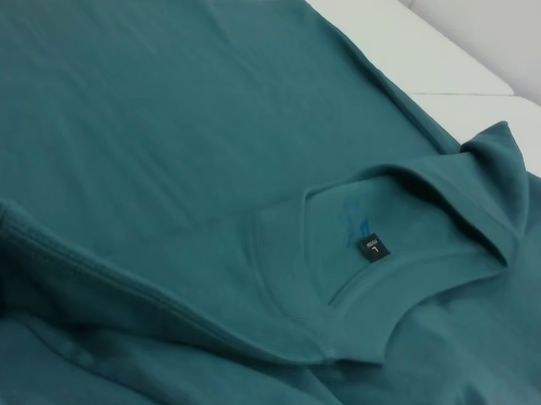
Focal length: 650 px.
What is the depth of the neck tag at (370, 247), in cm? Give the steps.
Physical size ≈ 1.6 cm
Edge pixels: (363, 237), (380, 259)
Size in pixels = √((380 − 363)² + (259 − 237)²) = 28 px
Depth = focal length × physical size ÷ size in pixels = 650 × 1.6 ÷ 28 = 37.1 cm
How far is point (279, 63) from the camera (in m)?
0.551
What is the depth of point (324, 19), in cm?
67.2
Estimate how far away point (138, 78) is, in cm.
43.1
